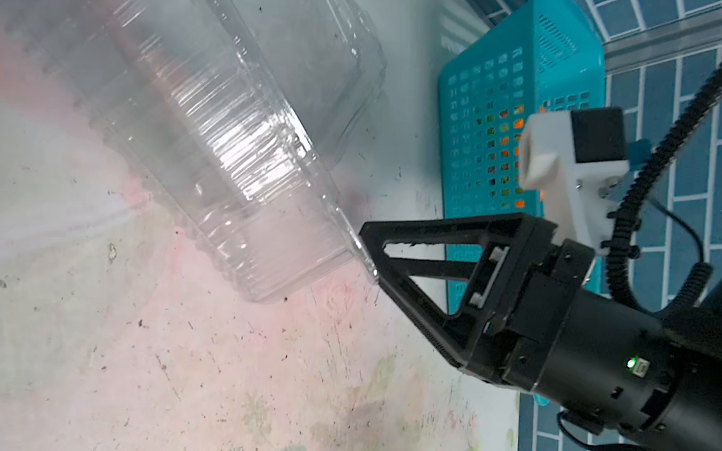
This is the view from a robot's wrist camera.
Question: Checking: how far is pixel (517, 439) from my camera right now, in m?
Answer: 0.653

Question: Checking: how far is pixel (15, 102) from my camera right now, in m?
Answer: 0.187

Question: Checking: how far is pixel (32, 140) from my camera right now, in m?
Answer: 0.190

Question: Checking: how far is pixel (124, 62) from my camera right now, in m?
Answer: 0.226

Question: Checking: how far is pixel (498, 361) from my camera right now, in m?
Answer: 0.188

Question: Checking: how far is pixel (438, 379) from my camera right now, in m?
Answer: 0.463

